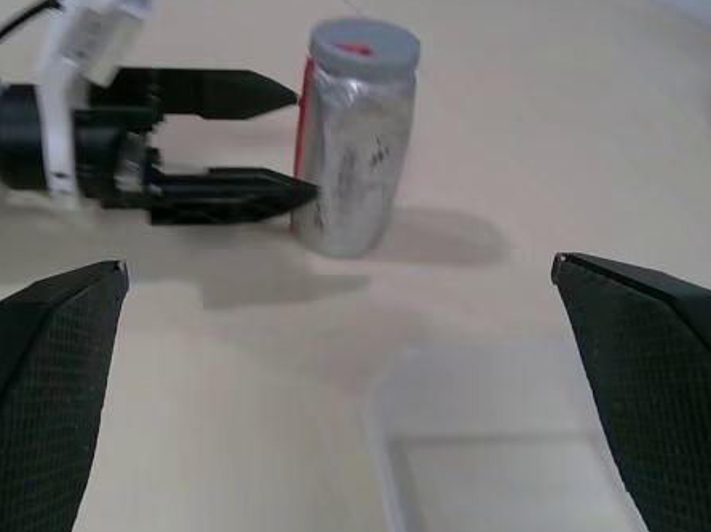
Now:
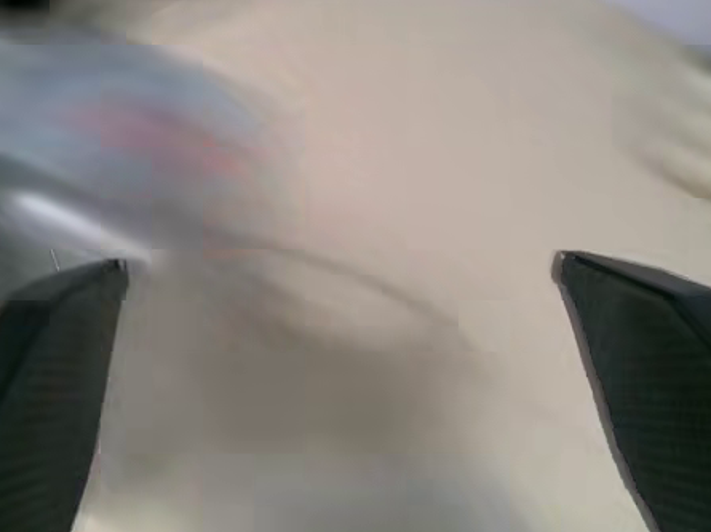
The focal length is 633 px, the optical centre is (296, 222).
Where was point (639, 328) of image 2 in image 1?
on the gripper
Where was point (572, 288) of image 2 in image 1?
on the gripper
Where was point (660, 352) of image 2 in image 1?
on the gripper
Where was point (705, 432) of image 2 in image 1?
on the gripper
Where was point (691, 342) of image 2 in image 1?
on the gripper
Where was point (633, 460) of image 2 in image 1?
on the gripper
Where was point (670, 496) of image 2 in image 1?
on the gripper
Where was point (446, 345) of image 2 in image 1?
hidden
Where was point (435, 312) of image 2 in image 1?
hidden
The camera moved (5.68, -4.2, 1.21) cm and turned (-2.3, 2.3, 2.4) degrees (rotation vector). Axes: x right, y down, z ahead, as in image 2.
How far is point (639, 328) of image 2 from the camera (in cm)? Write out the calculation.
Same point in image 1: it moves with the camera, so can't triangulate
Estimated depth ≈ 7.9 cm
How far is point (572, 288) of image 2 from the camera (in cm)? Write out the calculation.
Same point in image 1: it moves with the camera, so can't triangulate
Estimated depth ≈ 9.8 cm
